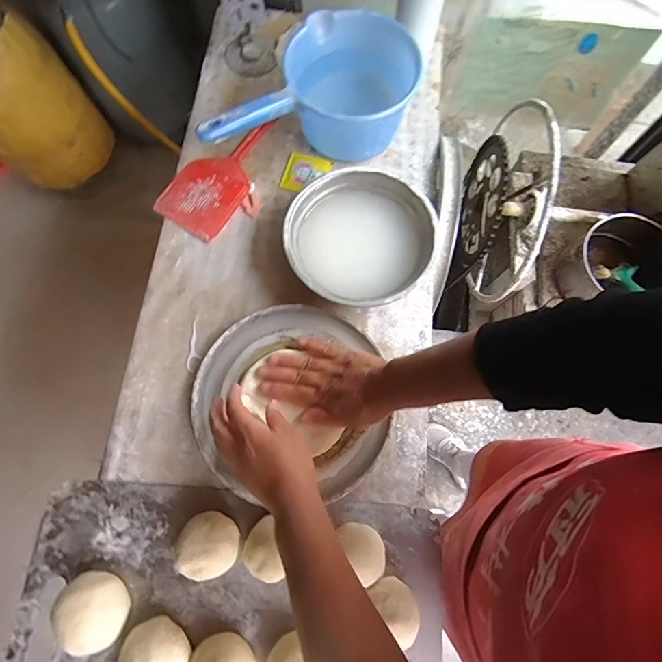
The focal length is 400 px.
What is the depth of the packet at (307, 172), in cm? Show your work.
Endpoints: (289, 155), (331, 170)
Actual size ≈ 6.6 cm
Size in pixels = √((331 − 289)² + (170 − 155)²) = 45 px
Depth = focal length × actual size ÷ size in pixels = 400 × 6.6 ÷ 45 = 58.7 cm
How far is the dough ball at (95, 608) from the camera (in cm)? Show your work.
Endpoints: (90, 570), (90, 655)
Actual size ≈ 8.8 cm
Size in pixels = 655 − 570 = 85 px
Depth = focal length × actual size ÷ size in pixels = 400 × 8.8 ÷ 85 = 41.4 cm
